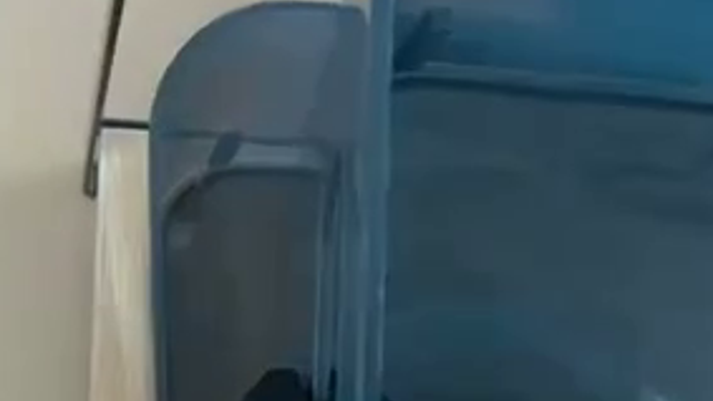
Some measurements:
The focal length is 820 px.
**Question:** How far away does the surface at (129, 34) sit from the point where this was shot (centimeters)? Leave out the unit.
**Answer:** 26.0

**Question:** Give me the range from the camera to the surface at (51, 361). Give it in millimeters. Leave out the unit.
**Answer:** 229

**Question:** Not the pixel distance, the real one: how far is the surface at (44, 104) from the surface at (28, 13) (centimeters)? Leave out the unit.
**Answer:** 2.9

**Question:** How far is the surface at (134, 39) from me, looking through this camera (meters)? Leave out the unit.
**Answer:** 0.260

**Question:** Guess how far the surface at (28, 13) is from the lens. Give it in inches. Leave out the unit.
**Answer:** 9.8

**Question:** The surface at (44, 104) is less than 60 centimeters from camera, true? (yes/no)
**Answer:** Yes

